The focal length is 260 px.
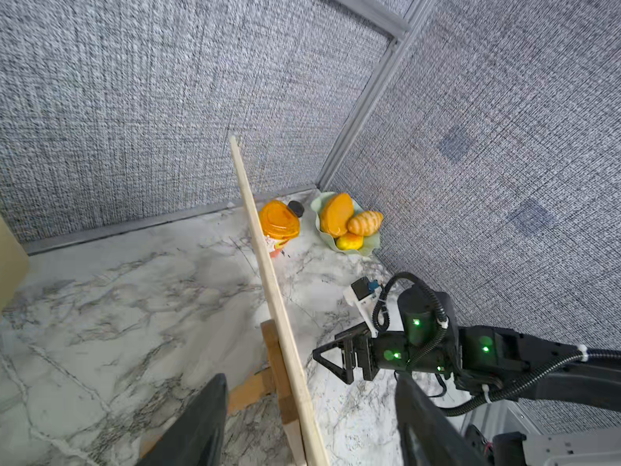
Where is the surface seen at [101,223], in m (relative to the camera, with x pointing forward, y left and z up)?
(0.500, 0.407, 0.017)

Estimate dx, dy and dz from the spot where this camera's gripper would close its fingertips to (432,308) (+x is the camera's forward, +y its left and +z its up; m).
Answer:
(0.240, -0.157, -0.038)

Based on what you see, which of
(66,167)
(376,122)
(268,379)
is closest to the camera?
(268,379)

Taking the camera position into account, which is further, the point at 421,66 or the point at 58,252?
the point at 421,66

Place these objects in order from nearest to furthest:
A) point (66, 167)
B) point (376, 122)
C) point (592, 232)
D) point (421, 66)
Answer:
point (66, 167), point (592, 232), point (421, 66), point (376, 122)

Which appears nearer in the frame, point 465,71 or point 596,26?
point 596,26

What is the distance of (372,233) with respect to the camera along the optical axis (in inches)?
30.32

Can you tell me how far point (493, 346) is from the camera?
33.0 cm

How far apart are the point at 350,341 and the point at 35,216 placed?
542 millimetres

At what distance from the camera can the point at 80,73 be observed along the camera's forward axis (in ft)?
1.14

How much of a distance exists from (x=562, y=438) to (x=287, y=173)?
0.77 meters

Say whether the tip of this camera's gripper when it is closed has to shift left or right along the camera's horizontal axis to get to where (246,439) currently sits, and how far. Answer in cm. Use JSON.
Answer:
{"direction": "left", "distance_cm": 9.6}

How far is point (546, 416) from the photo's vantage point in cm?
66.8

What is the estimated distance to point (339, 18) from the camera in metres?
0.54

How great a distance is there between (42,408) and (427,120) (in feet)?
2.91

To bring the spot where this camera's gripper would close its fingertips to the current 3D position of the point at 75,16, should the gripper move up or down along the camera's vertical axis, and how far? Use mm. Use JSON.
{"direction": "up", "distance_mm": 292}

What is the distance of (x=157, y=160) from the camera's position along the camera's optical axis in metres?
0.50

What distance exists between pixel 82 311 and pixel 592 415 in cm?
107.0

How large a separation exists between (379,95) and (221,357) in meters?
0.74

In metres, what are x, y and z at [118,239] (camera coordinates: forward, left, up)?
(0.484, 0.361, -0.012)

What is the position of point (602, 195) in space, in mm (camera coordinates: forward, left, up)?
(522, -577, 71)

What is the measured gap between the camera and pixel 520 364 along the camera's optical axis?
0.31 m

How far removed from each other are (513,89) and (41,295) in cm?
94.1

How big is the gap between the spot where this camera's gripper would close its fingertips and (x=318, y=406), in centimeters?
44.1

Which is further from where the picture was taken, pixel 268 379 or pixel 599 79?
pixel 599 79

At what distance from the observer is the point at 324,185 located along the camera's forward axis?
95.0cm

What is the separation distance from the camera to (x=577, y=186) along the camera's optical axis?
0.54 m
